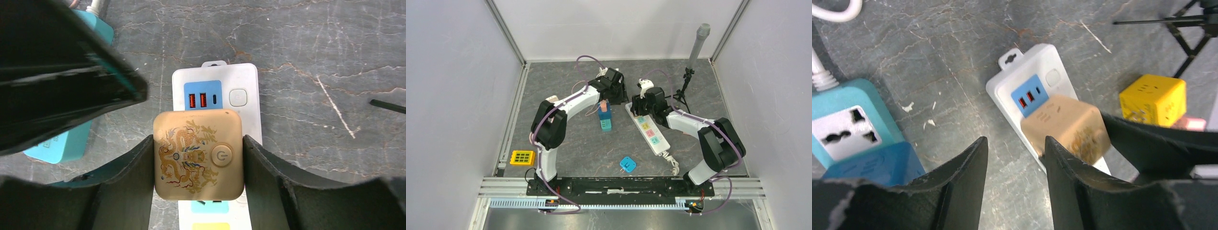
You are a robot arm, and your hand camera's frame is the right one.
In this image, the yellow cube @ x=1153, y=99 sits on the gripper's right.
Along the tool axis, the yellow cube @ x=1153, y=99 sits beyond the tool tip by 4.1 in.
